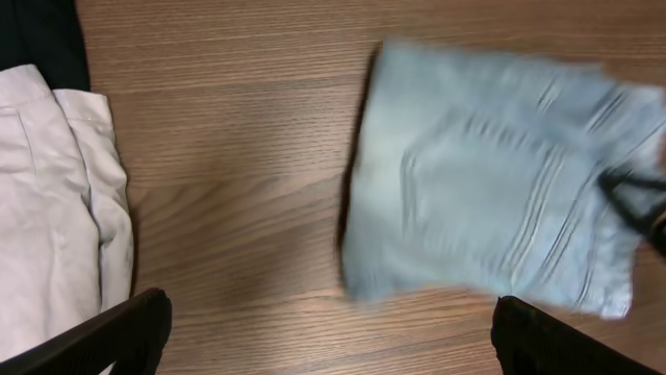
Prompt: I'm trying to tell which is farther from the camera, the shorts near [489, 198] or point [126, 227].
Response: The shorts near [489, 198] is further.

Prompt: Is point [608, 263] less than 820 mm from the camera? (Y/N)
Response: Y

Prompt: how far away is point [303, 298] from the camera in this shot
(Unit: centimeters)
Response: 34 cm or so.

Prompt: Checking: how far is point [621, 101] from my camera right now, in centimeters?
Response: Close to 35 cm.

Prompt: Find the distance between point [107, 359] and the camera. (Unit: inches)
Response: Looks like 3 in.

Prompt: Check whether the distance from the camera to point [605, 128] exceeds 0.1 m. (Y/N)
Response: Y

